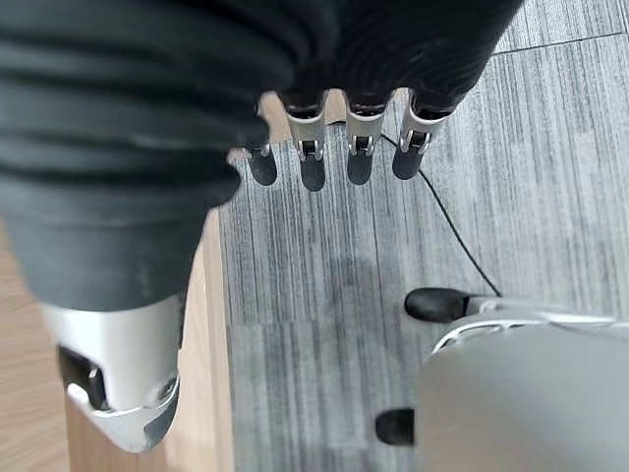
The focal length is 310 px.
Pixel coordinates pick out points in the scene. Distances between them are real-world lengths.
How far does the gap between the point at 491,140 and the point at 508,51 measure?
177mm

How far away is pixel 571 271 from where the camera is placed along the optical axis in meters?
0.548

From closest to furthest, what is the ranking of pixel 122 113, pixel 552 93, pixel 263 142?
pixel 122 113 → pixel 263 142 → pixel 552 93

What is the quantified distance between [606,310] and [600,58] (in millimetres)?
454

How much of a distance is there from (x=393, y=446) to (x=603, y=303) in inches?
17.83

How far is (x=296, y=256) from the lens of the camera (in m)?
0.669

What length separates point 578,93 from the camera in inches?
22.14

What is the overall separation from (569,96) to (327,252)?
52.5 cm

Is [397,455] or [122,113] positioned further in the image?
[397,455]

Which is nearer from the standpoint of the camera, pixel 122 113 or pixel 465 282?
pixel 122 113

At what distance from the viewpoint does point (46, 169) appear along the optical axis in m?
0.037

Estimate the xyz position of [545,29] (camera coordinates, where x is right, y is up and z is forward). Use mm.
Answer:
(467, 421, 583)

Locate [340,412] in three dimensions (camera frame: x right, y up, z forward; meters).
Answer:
(0.083, -0.324, 0.632)

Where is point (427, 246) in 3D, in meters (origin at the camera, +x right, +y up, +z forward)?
(0.248, 0.011, 0.606)

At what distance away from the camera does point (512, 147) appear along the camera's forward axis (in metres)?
0.581

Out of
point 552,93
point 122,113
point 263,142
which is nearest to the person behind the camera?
point 122,113

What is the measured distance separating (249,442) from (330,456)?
0.177m

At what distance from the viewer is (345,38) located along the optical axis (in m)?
0.064

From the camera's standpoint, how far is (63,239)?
41mm

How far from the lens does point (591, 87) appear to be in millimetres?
558

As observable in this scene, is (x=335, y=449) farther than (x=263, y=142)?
Yes

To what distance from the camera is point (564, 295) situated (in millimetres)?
548

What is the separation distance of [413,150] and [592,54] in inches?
27.44
